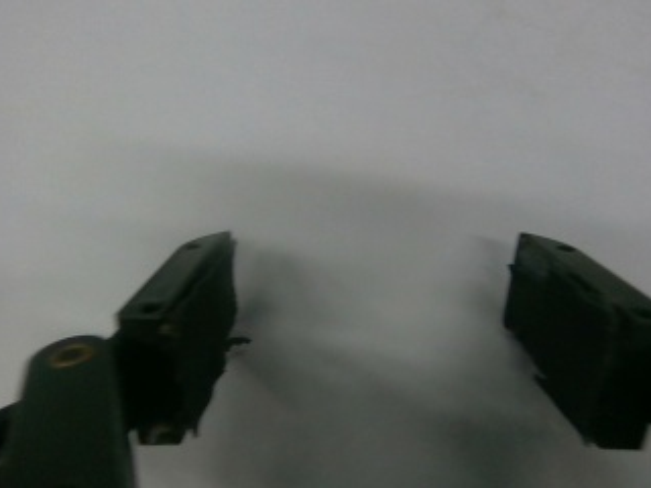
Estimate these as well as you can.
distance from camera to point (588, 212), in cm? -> 12 centimeters
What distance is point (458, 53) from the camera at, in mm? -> 143 millimeters
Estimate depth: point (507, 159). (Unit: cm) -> 13 centimeters
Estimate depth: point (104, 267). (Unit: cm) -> 11 centimeters
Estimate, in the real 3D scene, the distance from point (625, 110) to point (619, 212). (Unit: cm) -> 4 centimeters
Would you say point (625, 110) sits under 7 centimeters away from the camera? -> no
